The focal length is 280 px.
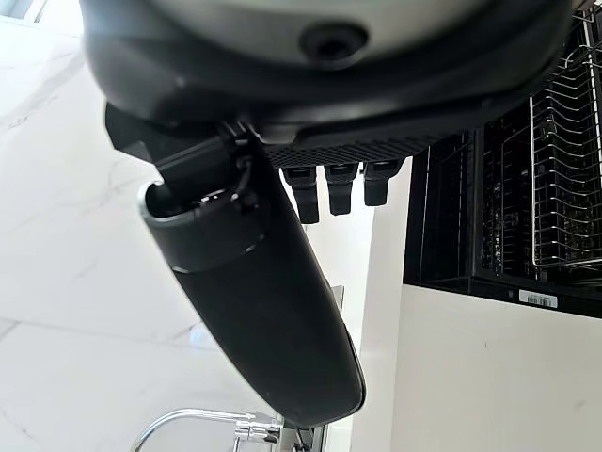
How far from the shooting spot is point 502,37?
0.041 meters

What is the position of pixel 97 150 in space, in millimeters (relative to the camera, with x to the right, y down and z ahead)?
(-551, -232, 761)

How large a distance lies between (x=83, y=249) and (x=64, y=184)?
182 millimetres

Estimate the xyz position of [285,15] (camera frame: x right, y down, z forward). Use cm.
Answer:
(-0.2, -3.1, 4.0)

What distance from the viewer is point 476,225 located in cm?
36.5

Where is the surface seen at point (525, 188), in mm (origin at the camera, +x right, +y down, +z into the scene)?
(318, -67, 401)

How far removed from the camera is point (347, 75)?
0.148ft

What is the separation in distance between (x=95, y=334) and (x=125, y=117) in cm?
79.0

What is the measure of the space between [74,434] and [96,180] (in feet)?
1.955

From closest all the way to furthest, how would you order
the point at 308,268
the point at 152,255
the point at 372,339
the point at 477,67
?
the point at 477,67, the point at 308,268, the point at 372,339, the point at 152,255

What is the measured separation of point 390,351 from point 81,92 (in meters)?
1.010

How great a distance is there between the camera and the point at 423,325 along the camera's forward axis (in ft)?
1.036

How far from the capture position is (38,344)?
626 mm

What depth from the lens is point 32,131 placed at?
2.410ft

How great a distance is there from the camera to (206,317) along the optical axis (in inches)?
2.62

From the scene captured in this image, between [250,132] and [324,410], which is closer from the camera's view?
[250,132]

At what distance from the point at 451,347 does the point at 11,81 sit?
3.894 feet

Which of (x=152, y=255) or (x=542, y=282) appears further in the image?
(x=152, y=255)

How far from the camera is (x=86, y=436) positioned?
607 millimetres

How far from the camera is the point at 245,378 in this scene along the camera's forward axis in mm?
76

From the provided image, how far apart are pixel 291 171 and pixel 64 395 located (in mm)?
802

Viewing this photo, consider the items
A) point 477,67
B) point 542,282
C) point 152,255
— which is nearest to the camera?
point 477,67

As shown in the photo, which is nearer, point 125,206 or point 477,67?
point 477,67
